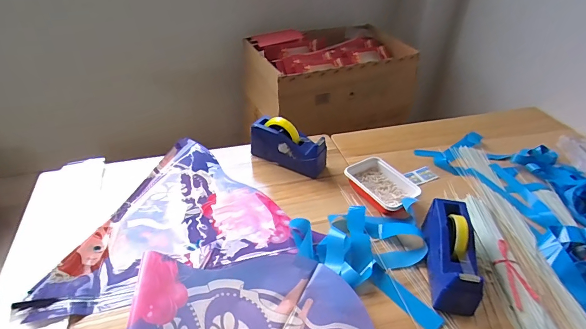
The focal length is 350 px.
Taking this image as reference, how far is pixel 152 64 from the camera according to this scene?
158.4 cm

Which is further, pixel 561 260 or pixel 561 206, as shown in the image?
pixel 561 206

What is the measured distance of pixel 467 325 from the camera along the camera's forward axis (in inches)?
24.67

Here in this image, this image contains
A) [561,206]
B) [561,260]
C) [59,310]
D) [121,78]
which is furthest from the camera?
[121,78]

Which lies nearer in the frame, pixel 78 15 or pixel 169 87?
pixel 78 15

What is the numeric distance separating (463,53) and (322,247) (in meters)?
1.38

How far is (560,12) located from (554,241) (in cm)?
69.8

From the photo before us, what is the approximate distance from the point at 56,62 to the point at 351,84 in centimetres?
118.5

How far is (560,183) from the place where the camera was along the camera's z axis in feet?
3.08

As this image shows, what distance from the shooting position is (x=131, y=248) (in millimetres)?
727

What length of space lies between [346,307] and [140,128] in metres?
1.38

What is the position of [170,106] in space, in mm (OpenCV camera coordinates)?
(-579, -272, 1671)

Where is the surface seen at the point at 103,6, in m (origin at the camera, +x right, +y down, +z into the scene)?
(-0.768, -0.638, 1.431)

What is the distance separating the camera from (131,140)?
165.1 centimetres

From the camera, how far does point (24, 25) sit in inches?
52.30

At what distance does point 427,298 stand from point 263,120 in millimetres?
574

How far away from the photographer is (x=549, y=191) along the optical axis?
0.91 metres

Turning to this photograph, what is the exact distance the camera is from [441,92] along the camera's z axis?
6.056 feet

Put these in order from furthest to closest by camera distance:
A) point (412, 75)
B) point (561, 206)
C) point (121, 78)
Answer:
1. point (121, 78)
2. point (412, 75)
3. point (561, 206)

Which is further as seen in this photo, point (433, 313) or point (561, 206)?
point (561, 206)

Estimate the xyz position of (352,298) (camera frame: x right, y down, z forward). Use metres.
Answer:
(0.106, 0.240, 0.630)

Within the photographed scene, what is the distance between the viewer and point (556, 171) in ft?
3.19

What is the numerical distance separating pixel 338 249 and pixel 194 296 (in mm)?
281
